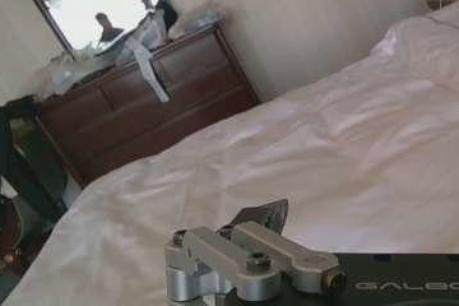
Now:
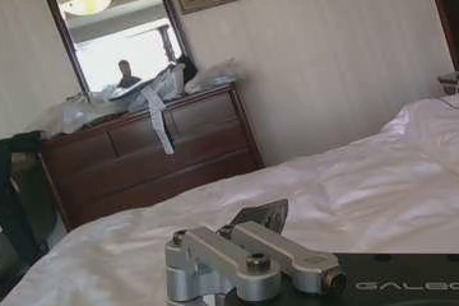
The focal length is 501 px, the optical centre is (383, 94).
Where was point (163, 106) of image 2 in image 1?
[150, 55]
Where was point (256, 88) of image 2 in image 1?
[240, 25]
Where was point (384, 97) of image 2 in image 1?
[369, 19]
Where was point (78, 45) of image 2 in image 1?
[50, 2]
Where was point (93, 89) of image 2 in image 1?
[76, 47]
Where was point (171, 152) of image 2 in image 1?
[166, 99]
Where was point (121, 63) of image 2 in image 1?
[98, 16]
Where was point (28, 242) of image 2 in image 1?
[45, 202]
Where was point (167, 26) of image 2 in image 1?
out of view
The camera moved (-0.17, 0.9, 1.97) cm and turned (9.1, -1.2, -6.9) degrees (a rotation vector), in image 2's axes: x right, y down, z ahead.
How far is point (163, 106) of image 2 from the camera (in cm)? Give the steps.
Same point in image 1: (150, 55)
Lens distortion: small
Corrected for the turn = (150, 55) rotated by (-9.1, 1.2, 6.9) degrees = (165, 108)
Disparity in x = 165 - 163 = 2 px, too small to triangulate
Depth by eye ≈ 294.3 cm
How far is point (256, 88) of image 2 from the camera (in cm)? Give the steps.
Same point in image 1: (240, 25)
Lens distortion: small
Corrected for the turn = (240, 25) rotated by (-9.1, 1.2, 6.9) degrees = (257, 89)
Disparity in x = 257 - 256 = 1 px, too small to triangulate
Depth by eye ≈ 357.7 cm
